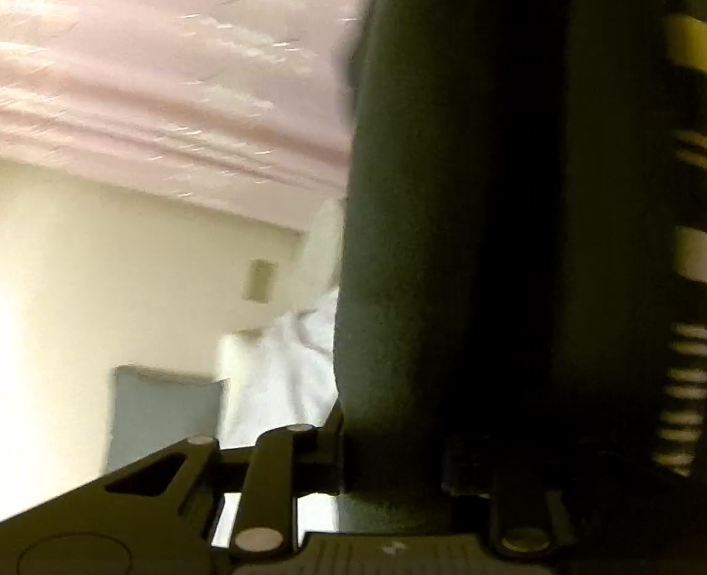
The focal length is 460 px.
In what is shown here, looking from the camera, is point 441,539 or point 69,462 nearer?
point 441,539

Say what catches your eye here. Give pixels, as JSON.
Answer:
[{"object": "dark garment", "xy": [524, 216]}]

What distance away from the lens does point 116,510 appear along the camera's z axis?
2.51 inches

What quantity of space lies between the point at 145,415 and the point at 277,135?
992 mm

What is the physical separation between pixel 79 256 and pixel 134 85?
71.9 centimetres

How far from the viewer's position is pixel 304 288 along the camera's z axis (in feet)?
5.346

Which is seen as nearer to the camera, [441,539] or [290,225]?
[441,539]

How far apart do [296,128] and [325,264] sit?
0.448 metres

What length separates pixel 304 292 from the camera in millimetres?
1619

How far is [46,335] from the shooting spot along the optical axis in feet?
4.535

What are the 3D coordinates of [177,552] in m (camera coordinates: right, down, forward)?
(-0.027, 0.039, 0.056)

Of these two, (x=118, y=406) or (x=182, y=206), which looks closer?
(x=118, y=406)

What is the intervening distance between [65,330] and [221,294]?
0.625m

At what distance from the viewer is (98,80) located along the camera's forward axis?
110.9 centimetres

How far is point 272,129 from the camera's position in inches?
51.06

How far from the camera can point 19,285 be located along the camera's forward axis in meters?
1.385

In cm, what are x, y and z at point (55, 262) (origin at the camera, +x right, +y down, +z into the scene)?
(-114.0, -10.8, 146.8)

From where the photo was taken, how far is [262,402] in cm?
106.6
